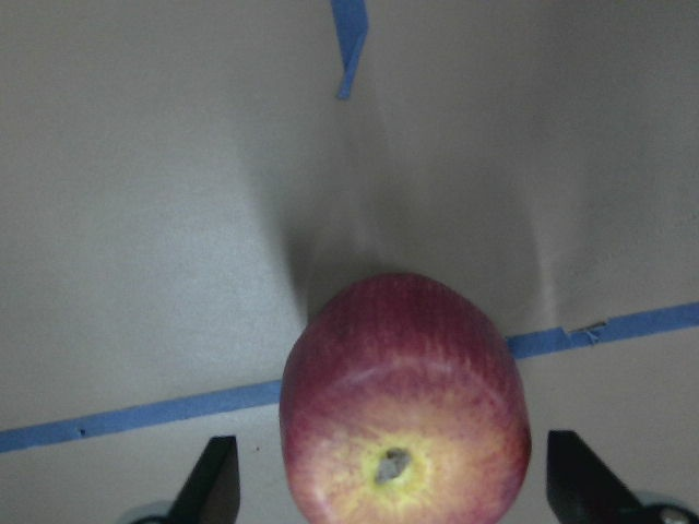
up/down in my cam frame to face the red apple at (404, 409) up
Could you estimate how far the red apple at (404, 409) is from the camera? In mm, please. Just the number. 123
